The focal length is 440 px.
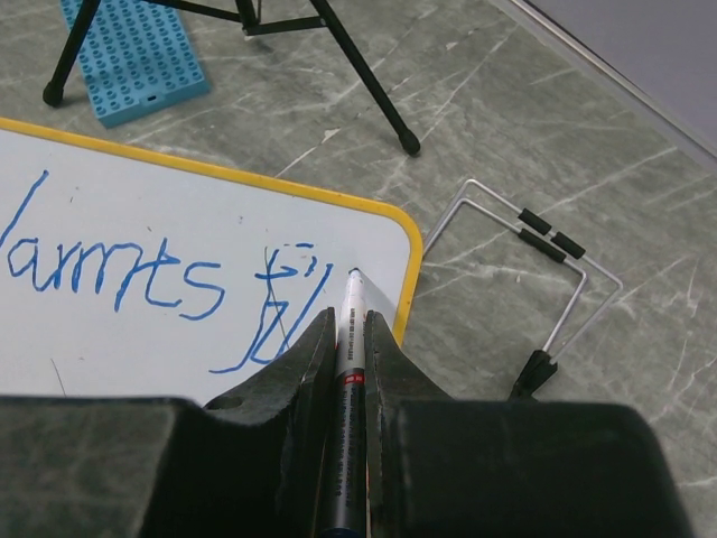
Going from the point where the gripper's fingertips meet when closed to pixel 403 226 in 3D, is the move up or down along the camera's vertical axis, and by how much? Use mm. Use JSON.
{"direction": "up", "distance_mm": 37}

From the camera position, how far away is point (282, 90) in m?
0.521

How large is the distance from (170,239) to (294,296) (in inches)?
2.79

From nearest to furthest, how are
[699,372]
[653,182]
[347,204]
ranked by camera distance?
[347,204] → [699,372] → [653,182]

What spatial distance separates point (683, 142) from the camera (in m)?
0.502

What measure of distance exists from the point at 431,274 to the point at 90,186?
310 mm

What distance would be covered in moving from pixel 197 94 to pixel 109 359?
37.6cm

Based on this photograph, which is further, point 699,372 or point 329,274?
point 699,372

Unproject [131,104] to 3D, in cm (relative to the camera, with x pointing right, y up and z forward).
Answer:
(-26.5, 18.2, 49.2)

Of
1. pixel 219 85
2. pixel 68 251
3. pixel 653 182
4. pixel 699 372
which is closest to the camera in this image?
pixel 68 251

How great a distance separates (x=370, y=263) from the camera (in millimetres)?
208

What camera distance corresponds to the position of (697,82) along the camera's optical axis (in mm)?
471

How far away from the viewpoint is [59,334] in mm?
245

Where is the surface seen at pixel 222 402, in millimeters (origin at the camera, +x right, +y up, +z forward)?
(-26, -24, 78)

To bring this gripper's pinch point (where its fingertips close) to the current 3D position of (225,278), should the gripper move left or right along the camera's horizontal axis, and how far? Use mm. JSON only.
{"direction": "left", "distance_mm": 66}

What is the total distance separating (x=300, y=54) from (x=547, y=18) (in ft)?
1.047

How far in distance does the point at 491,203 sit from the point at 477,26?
249mm

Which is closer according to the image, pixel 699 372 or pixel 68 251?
pixel 68 251

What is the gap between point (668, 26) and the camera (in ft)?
1.503

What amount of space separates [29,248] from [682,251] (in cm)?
56.2

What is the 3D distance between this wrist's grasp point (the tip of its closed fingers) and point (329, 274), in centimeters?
6.7

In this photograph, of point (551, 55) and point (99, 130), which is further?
point (551, 55)

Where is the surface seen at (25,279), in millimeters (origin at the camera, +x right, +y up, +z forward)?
(-189, -7, 241)

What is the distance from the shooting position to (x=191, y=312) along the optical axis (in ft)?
0.757

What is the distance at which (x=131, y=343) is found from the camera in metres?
0.240

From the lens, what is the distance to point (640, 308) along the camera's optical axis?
1.442 feet

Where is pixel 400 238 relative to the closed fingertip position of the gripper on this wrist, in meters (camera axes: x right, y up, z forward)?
(0.021, 0.032, 0.057)
